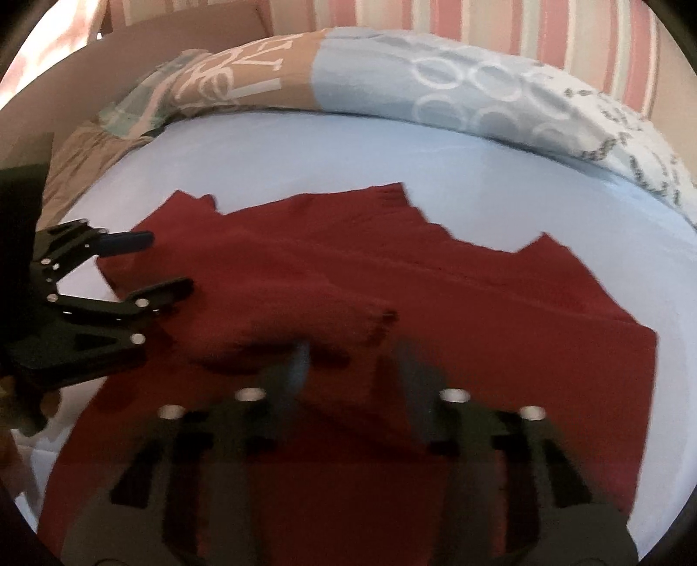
The camera's distance to pixel (386, 410) comes out to 12 cm.
Depth comparison of pixel (468, 348) and pixel (438, 203): the farther is pixel (438, 203).
The estimated distance from the sleeve cuff at (374, 320) to pixel (438, 203) is 16 cm.
